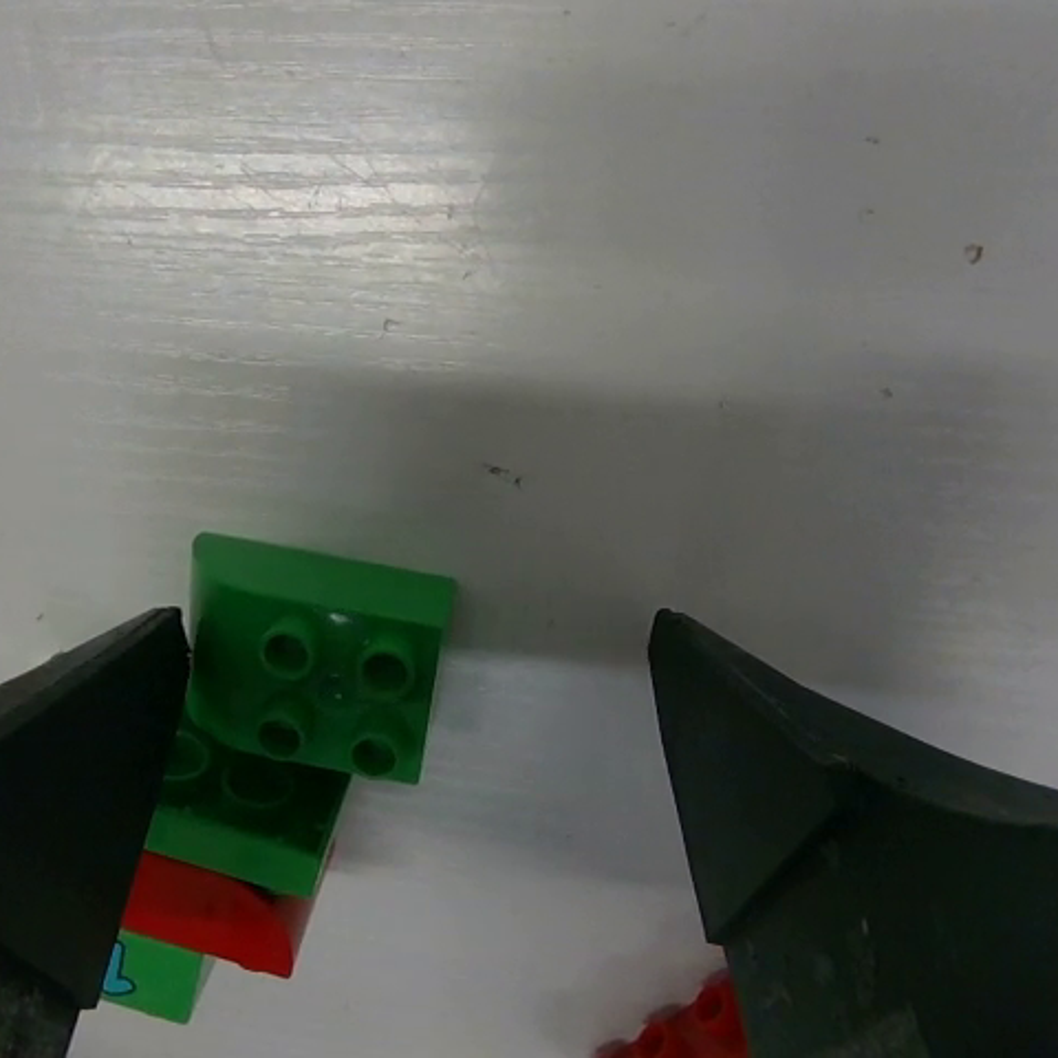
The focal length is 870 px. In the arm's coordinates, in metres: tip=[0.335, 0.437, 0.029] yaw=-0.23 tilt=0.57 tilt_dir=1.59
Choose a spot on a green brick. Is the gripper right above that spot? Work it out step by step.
Green brick: at (153, 979)
Going straight down, the gripper lands at: (415, 633)
Error right in the picture ≈ -0.044 m
Error up in the picture ≈ -0.062 m
Picture right, in the arm's axes = (cos(yaw), sin(yaw)) = (cos(-0.23), sin(-0.23)) = (0.974, -0.228)
Picture up, in the arm's axes = (-sin(yaw), cos(yaw)) = (0.228, 0.974)
Move = error right × picture right + error up × picture up = -0.044 × (0.974, -0.228) + (-0.062) × (0.228, 0.974) = (-0.057, -0.050) m
Goal = tip + move = (0.335, 0.437) + (-0.057, -0.050) = (0.278, 0.387) m
Length of the move = √((-0.057)² + (-0.050)²) = 0.076 m
Lined up (within 0.02 m)? 0.076 ≥ 0.02, so no
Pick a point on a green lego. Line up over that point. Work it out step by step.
Green lego: at (314, 644)
Going straight down, the gripper lands at: (415, 633)
Error right in the picture ≈ -0.013 m
Error up in the picture ≈ 0.004 m
Picture right, in the arm's axes = (cos(yaw), sin(yaw)) = (cos(-0.23), sin(-0.23)) = (0.974, -0.228)
Picture up, in the arm's axes = (-sin(yaw), cos(yaw)) = (0.228, 0.974)
Move = error right × picture right + error up × picture up = -0.013 × (0.974, -0.228) + 0.004 × (0.228, 0.974) = (-0.012, 0.007) m
Goal = tip + move = (0.335, 0.437) + (-0.012, 0.007) = (0.323, 0.444) m
Length of the move = √((-0.012)² + 0.007²) = 0.014 m
Already lined up (within 0.02 m)? 0.014 < 0.02, so yes
